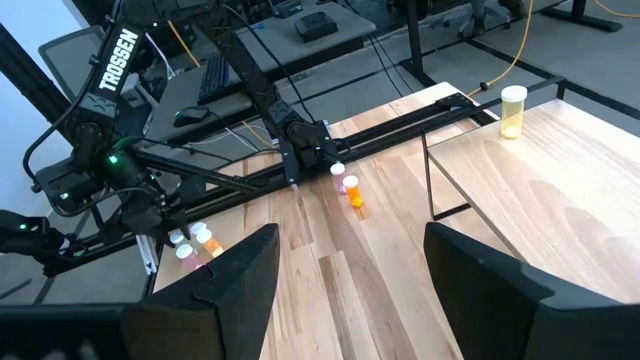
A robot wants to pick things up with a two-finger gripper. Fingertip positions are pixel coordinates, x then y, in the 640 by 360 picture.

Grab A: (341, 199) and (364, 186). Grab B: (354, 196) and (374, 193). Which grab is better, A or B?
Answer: A

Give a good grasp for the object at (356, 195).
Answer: [[342, 196], [365, 188]]

